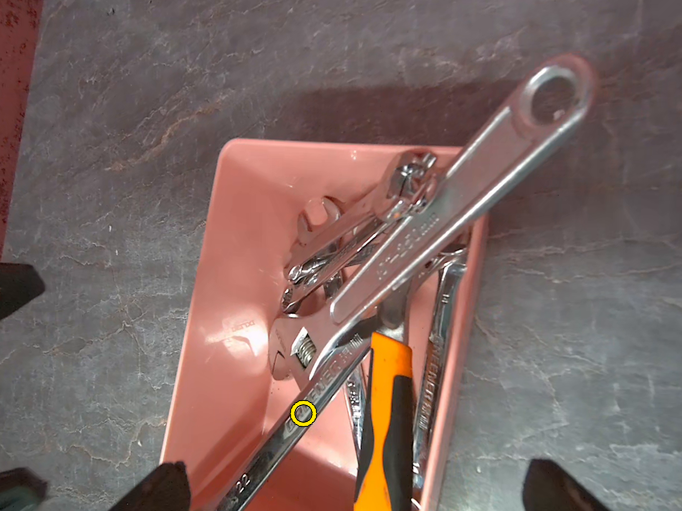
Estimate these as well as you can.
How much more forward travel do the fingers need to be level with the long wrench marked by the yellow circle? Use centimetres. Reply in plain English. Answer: Depth-wise, along the approach, the long wrench marked by the yellow circle lies in front of the fingers by 10.2 cm.
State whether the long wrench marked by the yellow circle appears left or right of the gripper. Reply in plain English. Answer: With the gripper as reference, the long wrench marked by the yellow circle sits to the left.
